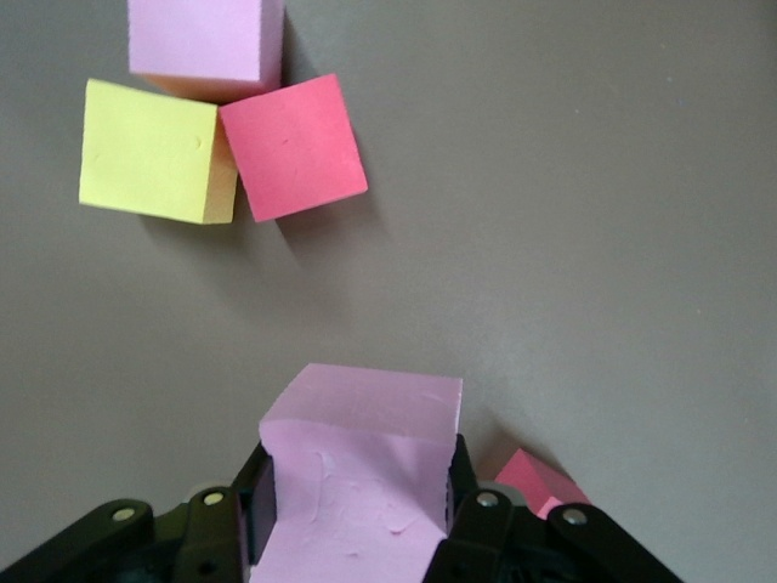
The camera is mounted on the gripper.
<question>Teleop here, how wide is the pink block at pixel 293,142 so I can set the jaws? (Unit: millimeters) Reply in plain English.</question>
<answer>The pink block at pixel 293,142 has a width of 60 millimeters.</answer>
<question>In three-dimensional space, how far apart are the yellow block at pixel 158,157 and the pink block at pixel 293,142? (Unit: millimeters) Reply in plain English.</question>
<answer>The direct distance between the yellow block at pixel 158,157 and the pink block at pixel 293,142 works out to 68 millimeters.</answer>
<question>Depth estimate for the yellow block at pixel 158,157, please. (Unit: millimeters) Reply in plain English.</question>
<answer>Looking through the camera, the yellow block at pixel 158,157 is about 234 millimeters away.</answer>
